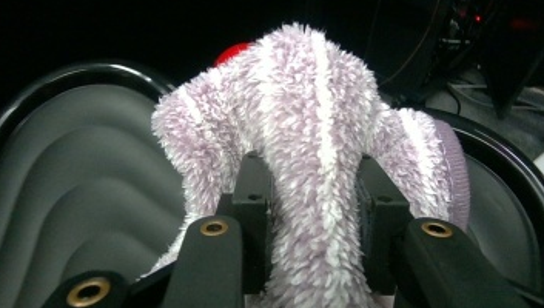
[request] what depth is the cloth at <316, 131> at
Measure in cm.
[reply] 9.6
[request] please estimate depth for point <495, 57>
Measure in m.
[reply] 1.567
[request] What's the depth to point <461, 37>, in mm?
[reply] 1524
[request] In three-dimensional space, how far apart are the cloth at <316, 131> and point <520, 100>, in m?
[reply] 2.002
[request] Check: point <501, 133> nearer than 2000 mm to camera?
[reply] Yep.
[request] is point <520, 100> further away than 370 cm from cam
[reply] Nope.
